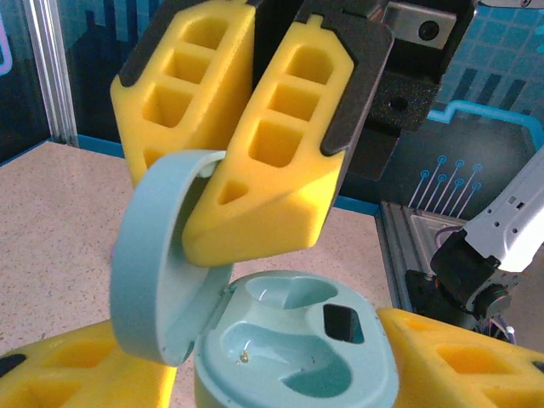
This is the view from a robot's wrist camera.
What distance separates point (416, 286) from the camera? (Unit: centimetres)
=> approx. 51.0 cm
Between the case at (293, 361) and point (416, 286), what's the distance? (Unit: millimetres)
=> approx. 507 mm
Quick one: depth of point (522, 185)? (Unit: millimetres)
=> approx. 341 mm
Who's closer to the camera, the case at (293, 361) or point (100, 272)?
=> the case at (293, 361)
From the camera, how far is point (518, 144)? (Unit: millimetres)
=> approx. 622 mm
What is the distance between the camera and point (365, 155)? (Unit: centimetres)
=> approx. 13.1 cm
